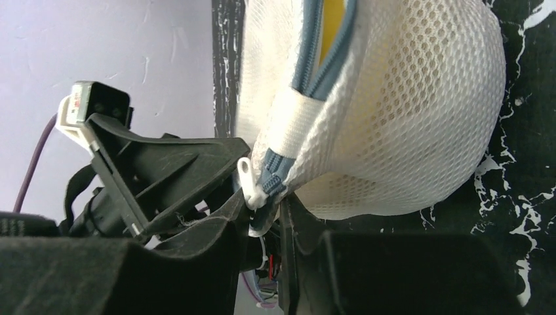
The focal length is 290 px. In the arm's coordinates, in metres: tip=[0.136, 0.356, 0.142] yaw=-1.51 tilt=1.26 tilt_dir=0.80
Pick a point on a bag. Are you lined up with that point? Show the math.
Bag: at (373, 77)
Going straight down, the gripper lands at: (423, 177)
Error right in the picture ~ 0.047 m, ignoring height (the point only appears left of the landing spot because of the viewpoint)
Error up in the picture ~ 0.054 m
Picture right, in the arm's axes = (cos(yaw), sin(yaw)) = (cos(-1.51), sin(-1.51)) = (0.061, -0.998)
Picture up, in the arm's axes = (-sin(yaw), cos(yaw)) = (0.998, 0.061)
Move = error right * picture right + error up * picture up = 0.047 * (0.061, -0.998) + 0.054 * (0.998, 0.061) = (0.057, -0.044) m
Goal = tip + move = (0.136, 0.356) + (0.057, -0.044) = (0.193, 0.312) m
Distance to move = sqrt(0.057**2 + (-0.044)**2) = 0.072 m
Lined up (within 0.02 m)? 0.072 >= 0.02, so no
